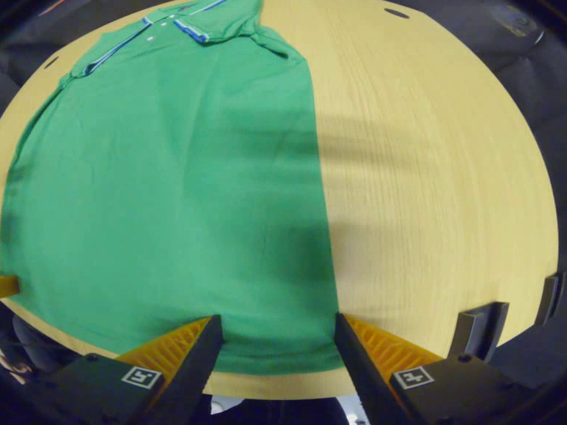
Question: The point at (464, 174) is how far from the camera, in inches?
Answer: 6.0 in.

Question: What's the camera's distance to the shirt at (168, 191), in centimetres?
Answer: 14.5 cm.

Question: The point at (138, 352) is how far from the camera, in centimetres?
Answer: 7.8 cm.

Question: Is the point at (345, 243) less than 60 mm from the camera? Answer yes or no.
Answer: No.

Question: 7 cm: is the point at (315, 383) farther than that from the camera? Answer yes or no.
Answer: Yes.

